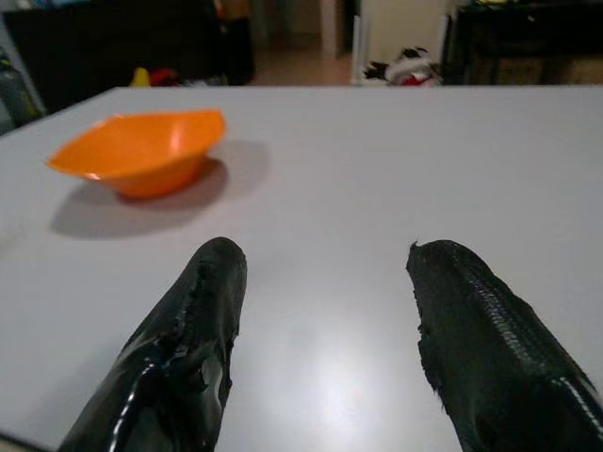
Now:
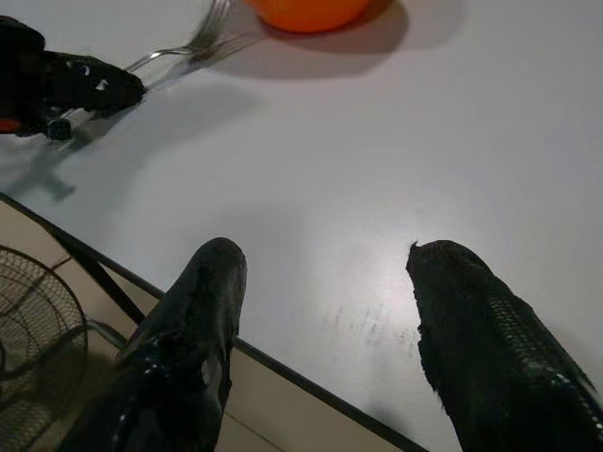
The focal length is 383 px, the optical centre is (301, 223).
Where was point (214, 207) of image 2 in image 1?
[48, 346]
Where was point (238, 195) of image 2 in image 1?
[71, 332]
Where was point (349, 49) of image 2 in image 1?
[179, 206]
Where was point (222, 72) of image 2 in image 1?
[76, 237]
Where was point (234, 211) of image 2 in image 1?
[65, 345]
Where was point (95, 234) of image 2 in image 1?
out of view
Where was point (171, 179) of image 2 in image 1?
[14, 330]
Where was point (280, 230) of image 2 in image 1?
[100, 353]
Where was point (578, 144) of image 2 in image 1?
[320, 251]
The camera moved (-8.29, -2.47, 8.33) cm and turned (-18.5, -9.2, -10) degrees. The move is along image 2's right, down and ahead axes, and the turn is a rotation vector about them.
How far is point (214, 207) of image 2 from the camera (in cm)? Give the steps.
In image 1: (48, 346)
Lens distortion: small
Without the rotation = (48, 346) rotated by (18.5, 9.2, 10) degrees = (129, 179)
Disparity in x = 129 - 214 = -85 px
Pixels from centre = 129 - 301 = -172 px
Depth = (focal length * move right - pixels from centre * move ahead) / disparity = (383 * (-8.29) - (-172) * 8.33) / (-85) = (-3175.07 - (-1432.76)) / (-85) = -1742.31 / (-85) = 20.5 cm
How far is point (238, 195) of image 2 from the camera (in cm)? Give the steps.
In image 1: (71, 332)
Lens distortion: small
Without the rotation = (71, 332) rotated by (18.5, 9.2, 10) degrees = (148, 170)
Disparity in x = 148 - 238 = -90 px
Pixels from centre = 148 - 301 = -153 px
Depth = (focal length * move right - pixels from centre * move ahead) / disparity = (383 * (-8.29) - (-153) * 8.33) / (-90) = (-3175.07 - (-1274.49)) / (-90) = -1900.58 / (-90) = 21.1 cm
